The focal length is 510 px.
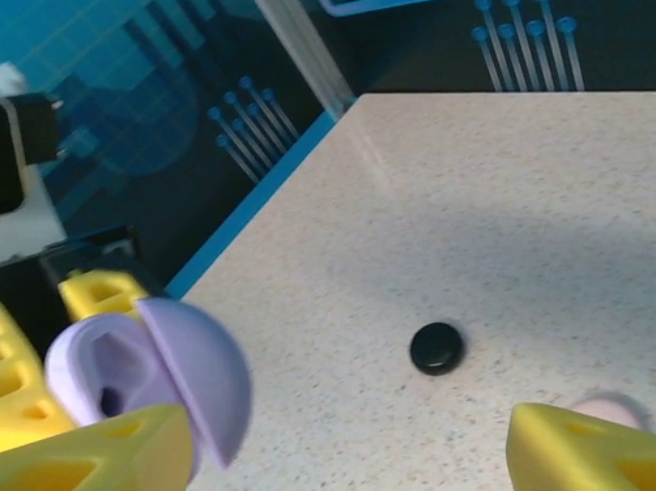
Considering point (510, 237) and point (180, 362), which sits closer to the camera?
point (180, 362)

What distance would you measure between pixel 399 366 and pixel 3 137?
380 mm

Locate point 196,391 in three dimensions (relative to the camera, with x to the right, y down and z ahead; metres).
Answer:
(-0.030, 0.034, 0.119)

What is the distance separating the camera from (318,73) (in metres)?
0.868

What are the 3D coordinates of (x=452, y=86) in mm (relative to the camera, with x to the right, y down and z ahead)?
(179, -227, 723)

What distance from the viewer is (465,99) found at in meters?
0.699

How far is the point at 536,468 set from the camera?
80 mm

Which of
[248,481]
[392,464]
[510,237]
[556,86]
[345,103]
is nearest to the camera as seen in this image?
[392,464]

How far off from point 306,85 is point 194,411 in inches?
32.50

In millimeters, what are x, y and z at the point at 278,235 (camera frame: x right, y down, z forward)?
(-67, -14, 713)

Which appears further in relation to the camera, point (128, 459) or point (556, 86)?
point (556, 86)

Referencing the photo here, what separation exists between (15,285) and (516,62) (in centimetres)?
60.5

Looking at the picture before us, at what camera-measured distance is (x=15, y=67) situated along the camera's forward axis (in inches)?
24.40

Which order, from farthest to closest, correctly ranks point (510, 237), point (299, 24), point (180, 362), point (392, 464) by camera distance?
1. point (299, 24)
2. point (510, 237)
3. point (392, 464)
4. point (180, 362)

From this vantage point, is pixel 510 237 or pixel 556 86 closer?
pixel 510 237

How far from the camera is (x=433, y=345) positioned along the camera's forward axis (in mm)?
442

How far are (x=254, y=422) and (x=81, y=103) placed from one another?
469mm

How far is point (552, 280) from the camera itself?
44.4 centimetres

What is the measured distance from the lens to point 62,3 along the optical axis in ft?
2.082

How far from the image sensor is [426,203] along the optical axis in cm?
59.8

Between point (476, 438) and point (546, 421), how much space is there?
0.341 m

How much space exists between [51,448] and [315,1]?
807 millimetres

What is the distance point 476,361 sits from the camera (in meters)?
0.432
